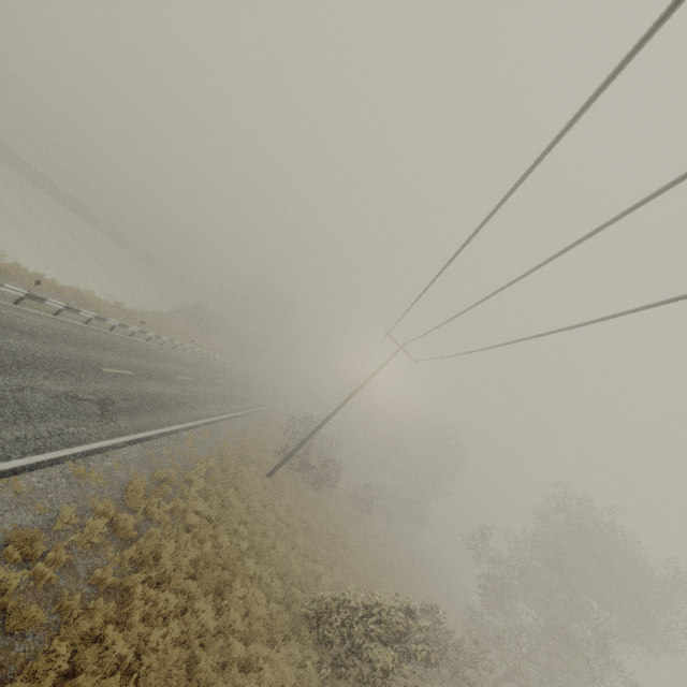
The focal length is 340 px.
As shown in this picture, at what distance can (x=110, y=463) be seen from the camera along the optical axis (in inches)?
431

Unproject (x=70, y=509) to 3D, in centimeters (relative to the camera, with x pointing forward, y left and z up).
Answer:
(775, 617, -374)

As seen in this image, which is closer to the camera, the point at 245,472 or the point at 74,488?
the point at 74,488

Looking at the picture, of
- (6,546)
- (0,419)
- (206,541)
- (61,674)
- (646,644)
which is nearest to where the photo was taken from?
(61,674)

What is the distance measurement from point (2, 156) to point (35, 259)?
80.8ft

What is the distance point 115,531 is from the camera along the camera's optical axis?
8906mm

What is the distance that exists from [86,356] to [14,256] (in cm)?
1060

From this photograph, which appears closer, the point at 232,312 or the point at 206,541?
the point at 206,541

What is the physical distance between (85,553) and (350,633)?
8.14 metres

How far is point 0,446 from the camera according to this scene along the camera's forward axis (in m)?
8.09

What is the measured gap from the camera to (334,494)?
1248 inches

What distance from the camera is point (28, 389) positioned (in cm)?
1027

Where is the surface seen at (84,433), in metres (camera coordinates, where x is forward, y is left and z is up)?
(10.82, 8.17, -2.82)

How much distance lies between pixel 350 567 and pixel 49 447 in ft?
54.0

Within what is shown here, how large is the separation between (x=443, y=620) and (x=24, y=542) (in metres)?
16.9

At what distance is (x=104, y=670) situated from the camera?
6.16m

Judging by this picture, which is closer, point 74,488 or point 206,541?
point 74,488

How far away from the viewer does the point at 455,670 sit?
16656 millimetres

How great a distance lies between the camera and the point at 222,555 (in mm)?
11492

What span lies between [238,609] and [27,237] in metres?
27.9

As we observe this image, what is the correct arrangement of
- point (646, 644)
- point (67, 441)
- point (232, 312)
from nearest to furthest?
point (67, 441) < point (646, 644) < point (232, 312)

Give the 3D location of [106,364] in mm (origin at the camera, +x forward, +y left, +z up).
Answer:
(15688, 10810, -956)
